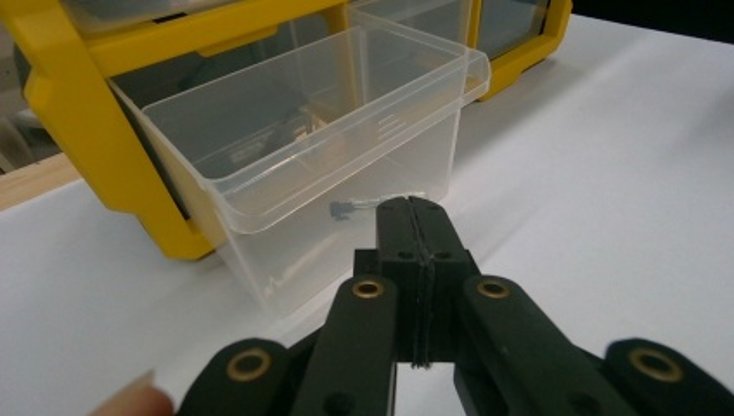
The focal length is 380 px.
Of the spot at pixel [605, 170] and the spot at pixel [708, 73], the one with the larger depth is the spot at pixel [708, 73].
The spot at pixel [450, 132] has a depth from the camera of 0.175 meters.
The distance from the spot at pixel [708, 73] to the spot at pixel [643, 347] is 0.399 meters.
